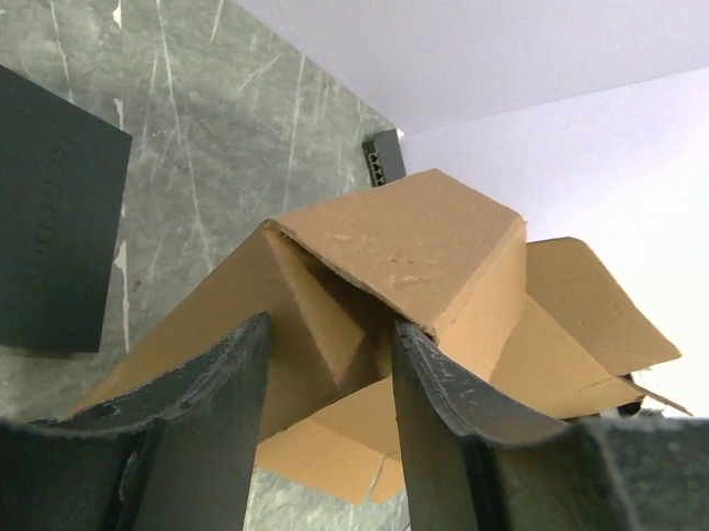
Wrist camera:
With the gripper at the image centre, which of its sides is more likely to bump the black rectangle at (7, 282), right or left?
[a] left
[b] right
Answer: a
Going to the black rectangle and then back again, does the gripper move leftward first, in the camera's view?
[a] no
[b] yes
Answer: b
